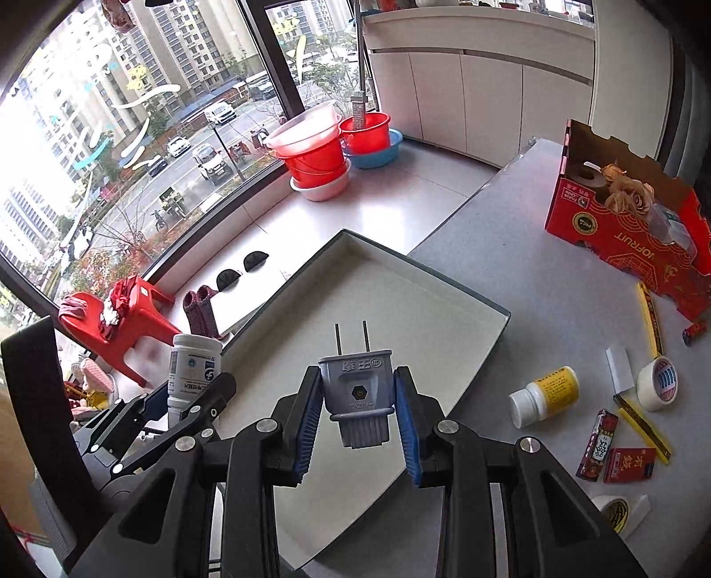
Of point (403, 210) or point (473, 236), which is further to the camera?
point (403, 210)

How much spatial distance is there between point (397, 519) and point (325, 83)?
1.748 m

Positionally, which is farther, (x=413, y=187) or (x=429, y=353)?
(x=413, y=187)

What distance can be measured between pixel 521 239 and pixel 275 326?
313mm

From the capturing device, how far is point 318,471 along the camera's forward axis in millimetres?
208

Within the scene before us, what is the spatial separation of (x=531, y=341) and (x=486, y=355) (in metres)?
0.071

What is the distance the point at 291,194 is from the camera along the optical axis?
1.432m

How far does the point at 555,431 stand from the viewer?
0.583ft

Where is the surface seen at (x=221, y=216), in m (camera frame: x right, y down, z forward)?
(-0.717, -0.455, 1.246)

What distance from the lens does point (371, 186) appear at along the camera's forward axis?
1296mm

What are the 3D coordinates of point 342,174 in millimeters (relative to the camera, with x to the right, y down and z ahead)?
(-79, -638, 1247)

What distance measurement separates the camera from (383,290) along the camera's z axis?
0.964 feet

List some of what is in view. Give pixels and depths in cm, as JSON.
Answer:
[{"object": "tray", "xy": [445, 307], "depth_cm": 26.6}, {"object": "grey plug", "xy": [358, 391], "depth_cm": 11.8}]

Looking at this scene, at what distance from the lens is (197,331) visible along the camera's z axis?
100.3 centimetres

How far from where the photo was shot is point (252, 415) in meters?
0.248

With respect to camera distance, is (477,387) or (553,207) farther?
(553,207)

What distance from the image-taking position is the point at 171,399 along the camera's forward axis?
0.471ft

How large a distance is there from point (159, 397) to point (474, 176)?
1420 mm
